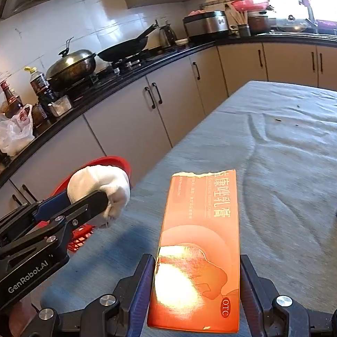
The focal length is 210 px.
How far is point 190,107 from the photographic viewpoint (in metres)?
1.338

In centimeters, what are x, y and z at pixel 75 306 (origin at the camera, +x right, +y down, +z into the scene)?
(-11.3, 15.0, 19.0)

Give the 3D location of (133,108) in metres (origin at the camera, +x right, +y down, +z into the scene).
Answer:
(-0.177, -0.295, 1.014)

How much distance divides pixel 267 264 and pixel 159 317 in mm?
129

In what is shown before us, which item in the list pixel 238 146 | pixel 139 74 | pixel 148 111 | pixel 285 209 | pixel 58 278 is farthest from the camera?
pixel 148 111

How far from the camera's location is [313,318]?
53mm

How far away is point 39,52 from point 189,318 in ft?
4.843

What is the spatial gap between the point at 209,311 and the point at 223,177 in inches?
3.23

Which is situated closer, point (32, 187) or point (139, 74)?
point (32, 187)

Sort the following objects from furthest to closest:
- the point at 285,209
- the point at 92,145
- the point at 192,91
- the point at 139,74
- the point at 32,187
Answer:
the point at 192,91 > the point at 139,74 > the point at 92,145 > the point at 32,187 > the point at 285,209

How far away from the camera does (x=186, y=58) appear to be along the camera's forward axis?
1212mm

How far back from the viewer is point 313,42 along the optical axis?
0.944 metres

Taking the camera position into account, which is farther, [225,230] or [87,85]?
[87,85]

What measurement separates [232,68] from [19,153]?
4.821ft

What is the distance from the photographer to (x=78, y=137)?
82.6cm

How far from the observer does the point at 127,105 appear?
0.985m

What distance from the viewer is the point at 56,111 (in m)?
0.780

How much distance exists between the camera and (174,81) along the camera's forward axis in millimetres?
1188

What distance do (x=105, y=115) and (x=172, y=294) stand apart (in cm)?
91.2

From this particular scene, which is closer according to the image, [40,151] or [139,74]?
[40,151]

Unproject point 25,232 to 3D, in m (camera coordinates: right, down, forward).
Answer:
(-0.143, 0.055, 0.168)

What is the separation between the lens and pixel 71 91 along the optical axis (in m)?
1.012
